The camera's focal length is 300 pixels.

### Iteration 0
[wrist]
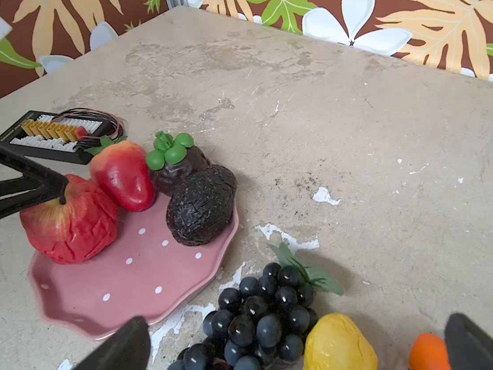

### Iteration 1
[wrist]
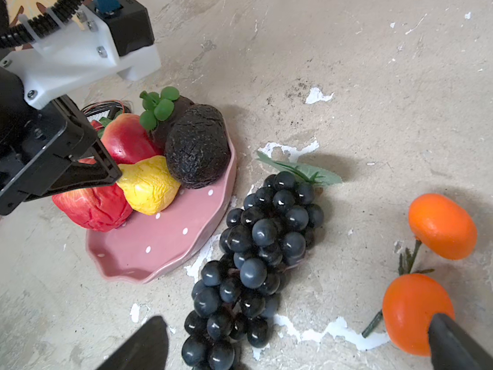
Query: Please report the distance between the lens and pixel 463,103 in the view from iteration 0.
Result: It's roughly 39.6 centimeters from the lens.
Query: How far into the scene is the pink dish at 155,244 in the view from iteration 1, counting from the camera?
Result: Roughly 33.1 centimeters.
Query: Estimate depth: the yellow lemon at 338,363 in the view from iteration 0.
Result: That's 19.6 centimeters.
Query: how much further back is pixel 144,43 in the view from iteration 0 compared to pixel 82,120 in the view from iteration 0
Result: It's 16.8 centimeters deeper.
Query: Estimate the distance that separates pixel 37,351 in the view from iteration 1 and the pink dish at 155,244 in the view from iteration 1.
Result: 17.3 centimeters or so.
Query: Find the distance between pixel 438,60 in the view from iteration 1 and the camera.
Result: The depth is 25.1 centimeters.
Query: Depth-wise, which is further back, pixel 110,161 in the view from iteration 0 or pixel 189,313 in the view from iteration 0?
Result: Pixel 110,161 in the view from iteration 0 is further away.
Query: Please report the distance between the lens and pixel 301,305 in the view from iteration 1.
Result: That's 23.6 centimeters.
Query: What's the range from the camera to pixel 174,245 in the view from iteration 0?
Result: 32.1 centimeters.
